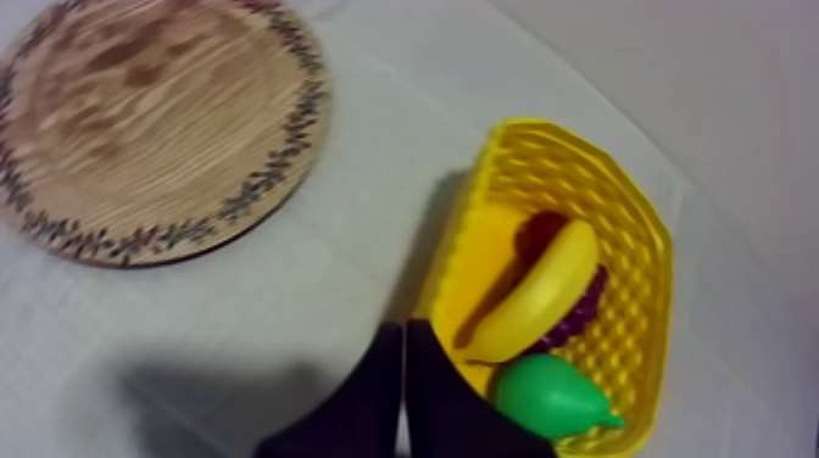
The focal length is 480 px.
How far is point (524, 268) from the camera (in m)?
0.38
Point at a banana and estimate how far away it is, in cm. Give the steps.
Pixel: (541, 300)
Edge pixels: (519, 285), (559, 320)
Size in pixels = √((559 - 519)² + (320 - 285)²) = 53 px
Real size ≈ 3.6 cm
Depth = focal length × real size / size in pixels = 480 × 3.6 / 53 = 32.6 cm
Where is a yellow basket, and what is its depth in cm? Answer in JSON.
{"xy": [541, 171], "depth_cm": 36.2}
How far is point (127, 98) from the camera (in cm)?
31.1
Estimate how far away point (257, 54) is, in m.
0.37
